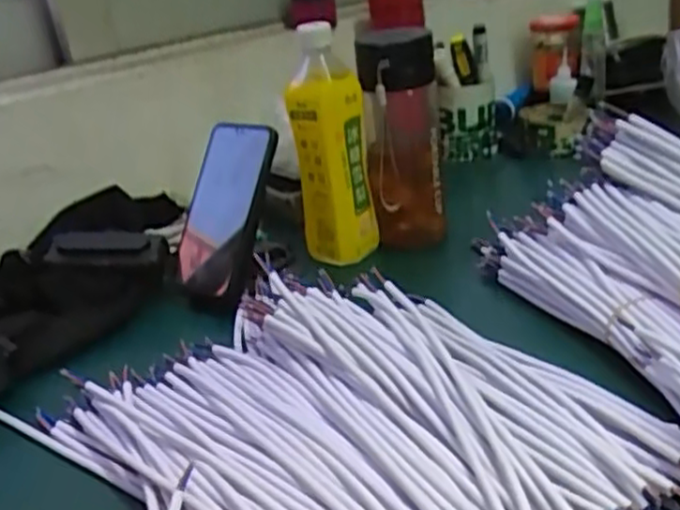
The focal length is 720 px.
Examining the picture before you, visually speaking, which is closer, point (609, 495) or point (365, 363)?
point (609, 495)

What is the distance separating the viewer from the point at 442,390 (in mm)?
449

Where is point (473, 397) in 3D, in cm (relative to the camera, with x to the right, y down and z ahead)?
(8.2, 8.8, 44.7)

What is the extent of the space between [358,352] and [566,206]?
226mm

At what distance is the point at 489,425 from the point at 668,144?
11.03 inches

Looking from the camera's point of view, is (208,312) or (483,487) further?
(208,312)

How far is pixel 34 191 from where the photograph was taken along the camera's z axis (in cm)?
70.5

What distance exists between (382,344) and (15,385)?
287 mm

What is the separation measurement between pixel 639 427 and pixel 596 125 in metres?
0.281

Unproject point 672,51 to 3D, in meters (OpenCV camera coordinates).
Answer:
(0.451, -0.277, 0.984)

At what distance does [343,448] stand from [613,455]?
0.148 meters

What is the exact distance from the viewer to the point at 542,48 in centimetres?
100.7

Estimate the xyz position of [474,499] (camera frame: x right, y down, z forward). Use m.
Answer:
(0.070, 0.128, 0.379)

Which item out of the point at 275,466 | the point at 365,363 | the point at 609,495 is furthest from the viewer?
the point at 365,363

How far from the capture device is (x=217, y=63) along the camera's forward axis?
0.765 meters

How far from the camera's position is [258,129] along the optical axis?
642 millimetres

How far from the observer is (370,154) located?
2.270 feet

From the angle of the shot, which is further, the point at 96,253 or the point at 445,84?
the point at 445,84

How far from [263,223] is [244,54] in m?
0.183

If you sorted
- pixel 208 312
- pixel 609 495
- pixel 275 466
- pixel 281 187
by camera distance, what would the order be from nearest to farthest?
pixel 609 495 < pixel 275 466 < pixel 208 312 < pixel 281 187

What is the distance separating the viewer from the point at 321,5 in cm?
72.5

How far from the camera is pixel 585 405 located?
1.449ft

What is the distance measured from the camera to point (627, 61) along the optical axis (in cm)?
96.3
